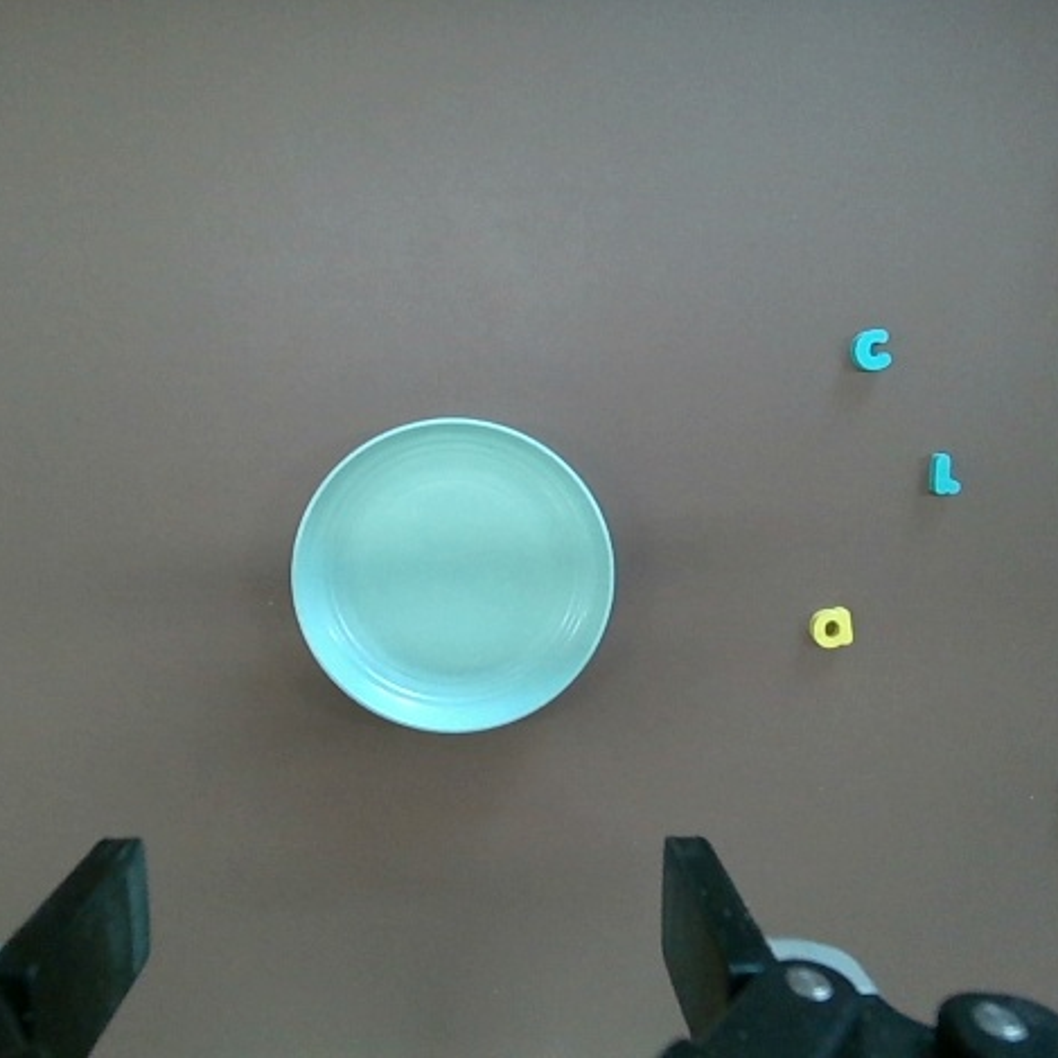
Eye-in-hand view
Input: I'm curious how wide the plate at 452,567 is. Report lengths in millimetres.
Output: Around 197 millimeters
